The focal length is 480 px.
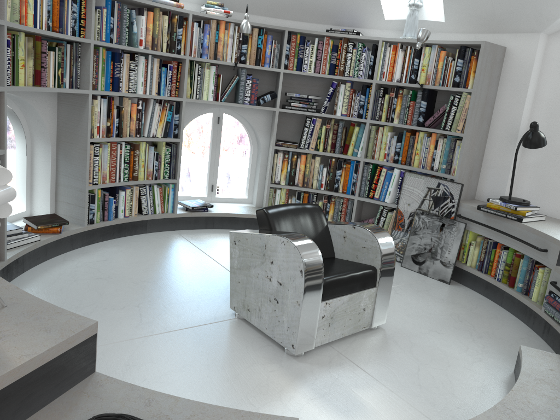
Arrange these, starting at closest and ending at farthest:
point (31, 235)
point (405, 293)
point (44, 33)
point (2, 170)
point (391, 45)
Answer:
point (2, 170)
point (44, 33)
point (31, 235)
point (405, 293)
point (391, 45)

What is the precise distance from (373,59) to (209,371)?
10.9 ft

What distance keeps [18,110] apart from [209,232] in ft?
6.51

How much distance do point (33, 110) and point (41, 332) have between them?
287cm

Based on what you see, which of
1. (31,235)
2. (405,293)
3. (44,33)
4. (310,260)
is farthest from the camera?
(405,293)

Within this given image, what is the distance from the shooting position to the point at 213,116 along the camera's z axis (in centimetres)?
1996

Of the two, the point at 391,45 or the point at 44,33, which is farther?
the point at 391,45

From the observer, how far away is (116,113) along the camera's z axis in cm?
409

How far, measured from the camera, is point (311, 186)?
5008 millimetres

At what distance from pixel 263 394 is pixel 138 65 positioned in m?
3.03

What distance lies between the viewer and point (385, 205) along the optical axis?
15.6 feet

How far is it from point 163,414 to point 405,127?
3734 mm

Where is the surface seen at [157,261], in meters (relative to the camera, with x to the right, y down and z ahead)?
(-0.99, 0.53, 3.91)

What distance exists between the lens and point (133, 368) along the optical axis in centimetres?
245

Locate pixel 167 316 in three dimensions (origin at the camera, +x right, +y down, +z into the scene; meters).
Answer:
(-0.70, 0.76, 3.03)

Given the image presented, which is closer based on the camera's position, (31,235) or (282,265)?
(282,265)

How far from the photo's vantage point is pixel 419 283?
4.13 meters

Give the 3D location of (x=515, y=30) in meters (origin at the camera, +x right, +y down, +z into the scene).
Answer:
(2.00, -1.40, 4.12)

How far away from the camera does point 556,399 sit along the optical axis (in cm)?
232

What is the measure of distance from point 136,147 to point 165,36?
3.32ft

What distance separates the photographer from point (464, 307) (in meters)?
3.75

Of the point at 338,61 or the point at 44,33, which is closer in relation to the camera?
the point at 44,33

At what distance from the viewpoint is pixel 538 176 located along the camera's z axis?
4146mm
